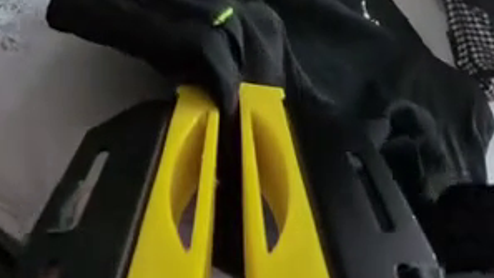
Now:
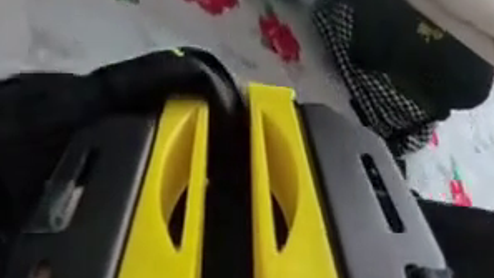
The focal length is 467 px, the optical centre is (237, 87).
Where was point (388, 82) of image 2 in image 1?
[486, 23]
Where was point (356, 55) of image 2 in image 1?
out of view
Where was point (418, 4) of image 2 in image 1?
out of view
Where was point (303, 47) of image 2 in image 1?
out of view
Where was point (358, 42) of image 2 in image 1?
out of view
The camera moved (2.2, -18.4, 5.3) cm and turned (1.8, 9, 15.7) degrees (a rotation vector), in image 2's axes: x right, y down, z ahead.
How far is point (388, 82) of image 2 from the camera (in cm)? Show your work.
In image 1: (486, 23)
Lens distortion: too large to triangulate
Depth by eye ≈ 78.7 cm
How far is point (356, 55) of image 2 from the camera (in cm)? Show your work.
In image 1: out of view, so can't triangulate
Depth by eye ≈ 77.6 cm
